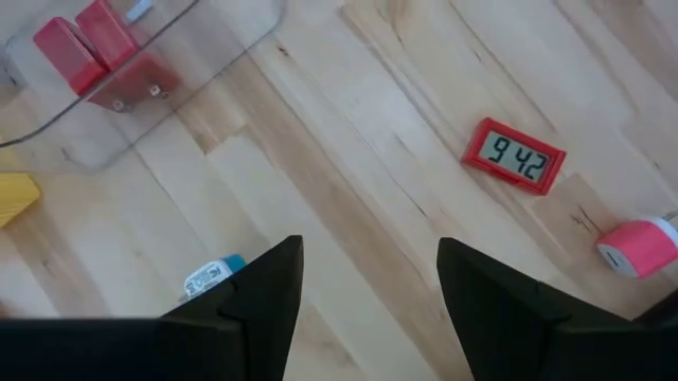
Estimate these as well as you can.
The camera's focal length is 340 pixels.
> In the actual world, the spot at pixel (263, 168) is how far from the spot at pixel (165, 125)?
A. 3.6 inches
B. 2.3 inches
A.
> What distance separates the spot at pixel (266, 327) from the camera?
A. 5.7 inches
B. 2.8 inches
B.
> Give the depth of the spot at pixel (263, 168) relative to the camera.
A. 6.7 inches
B. 10.9 inches
B.
